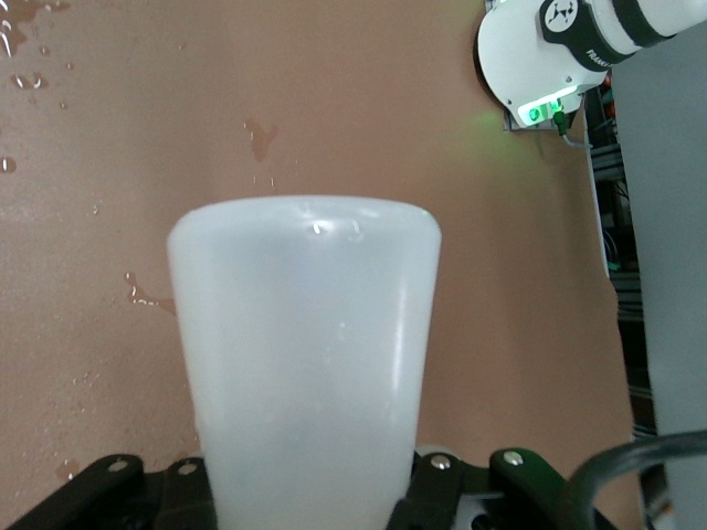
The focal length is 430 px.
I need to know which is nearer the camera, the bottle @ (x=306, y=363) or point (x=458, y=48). bottle @ (x=306, y=363)
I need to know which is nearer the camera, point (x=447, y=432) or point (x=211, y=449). point (x=211, y=449)
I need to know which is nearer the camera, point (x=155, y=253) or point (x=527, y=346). point (x=155, y=253)
